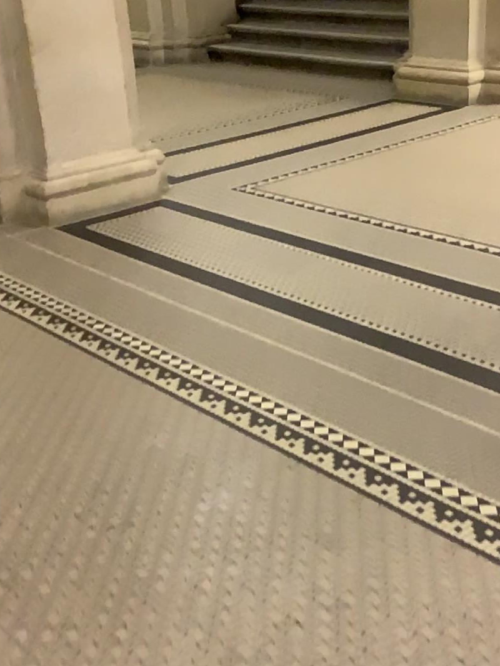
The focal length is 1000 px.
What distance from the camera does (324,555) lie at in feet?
7.92

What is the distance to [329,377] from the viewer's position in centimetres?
329

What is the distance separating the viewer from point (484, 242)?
4417mm

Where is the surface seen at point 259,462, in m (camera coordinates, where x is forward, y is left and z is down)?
(2.84, -0.03, 0.37)

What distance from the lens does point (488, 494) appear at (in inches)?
102

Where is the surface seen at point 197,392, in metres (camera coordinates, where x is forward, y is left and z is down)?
(3.26, 0.17, 0.19)

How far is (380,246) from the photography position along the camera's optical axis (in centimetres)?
450

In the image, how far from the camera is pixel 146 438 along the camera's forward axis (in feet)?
9.88

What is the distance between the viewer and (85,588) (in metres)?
2.36

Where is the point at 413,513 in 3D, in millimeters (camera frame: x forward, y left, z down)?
(2545, -421, 466)

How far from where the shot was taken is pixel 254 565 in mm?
2403

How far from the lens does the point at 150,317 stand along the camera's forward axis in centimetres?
392
